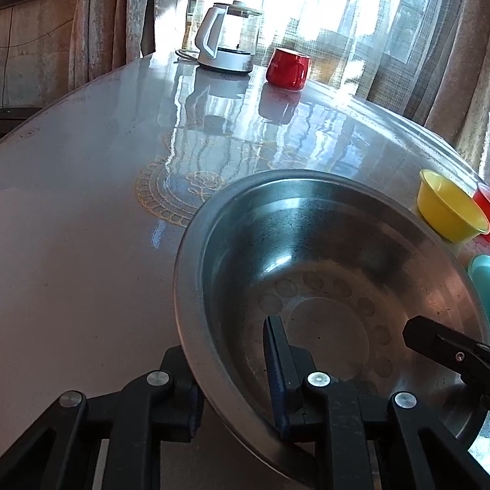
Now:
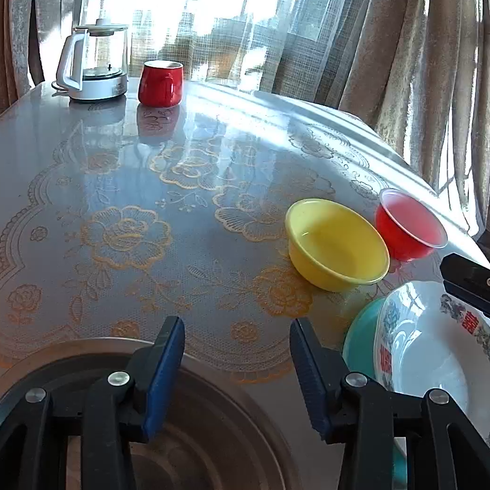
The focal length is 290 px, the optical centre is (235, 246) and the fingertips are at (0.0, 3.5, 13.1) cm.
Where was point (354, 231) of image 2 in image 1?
[463, 202]
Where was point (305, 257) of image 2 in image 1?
[441, 200]
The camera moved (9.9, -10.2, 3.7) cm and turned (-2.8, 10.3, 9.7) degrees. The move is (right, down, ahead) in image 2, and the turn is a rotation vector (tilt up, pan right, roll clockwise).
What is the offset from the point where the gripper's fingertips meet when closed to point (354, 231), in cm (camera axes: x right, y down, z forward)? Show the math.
Match in image 1: (463, 202)
Lens distortion: too large to triangulate
Estimated depth ≈ 30.5 cm
Right of the camera ≈ 13.3 cm
Down from the camera ≈ -1.7 cm
Offset = (right, down, depth) - fingertips = (13.3, -1.7, 30.5) - (0.0, 3.5, 13.1) = (13.3, -5.2, 17.4) cm
Would the fingertips close on that exact spot? no
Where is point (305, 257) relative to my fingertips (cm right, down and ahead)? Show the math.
Match in image 1: (441, 200)
Lens distortion: too large to triangulate
Estimated depth ≈ 24.2 cm
Right of the camera ≈ 6.0 cm
Down from the camera ≈ 0.9 cm
Offset = (right, down, depth) - fingertips = (6.0, 0.9, 24.2) - (0.0, 3.5, 13.1) = (6.0, -2.6, 11.1) cm
Would the fingertips close on that exact spot? no
